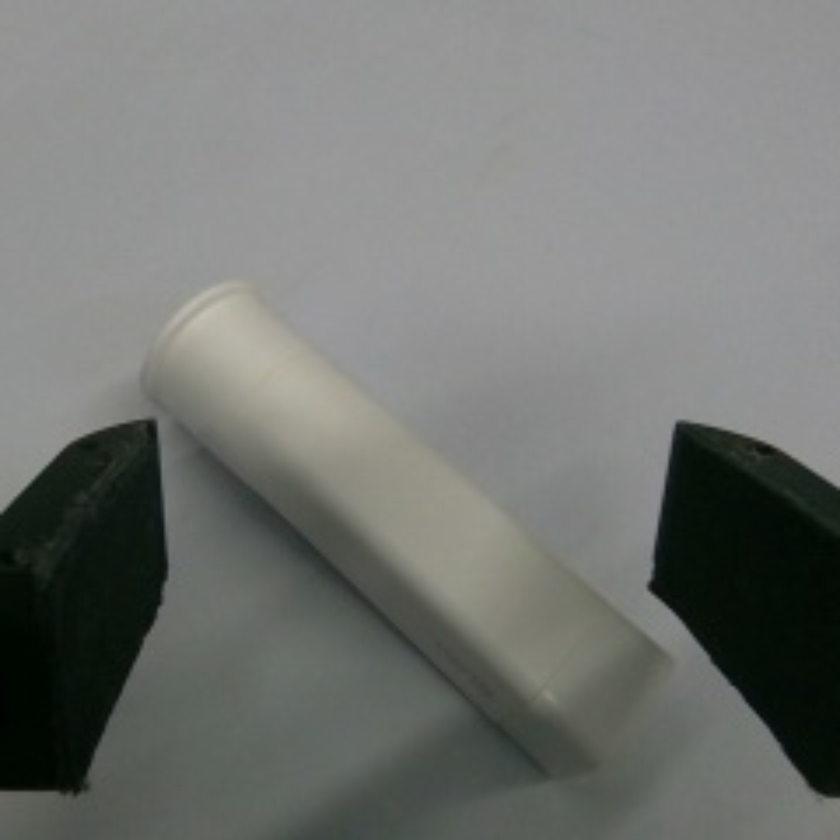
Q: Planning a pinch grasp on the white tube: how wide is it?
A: About 0.024 m.
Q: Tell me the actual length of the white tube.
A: It's 0.094 m long.
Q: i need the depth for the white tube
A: Roughly 0.108 m.
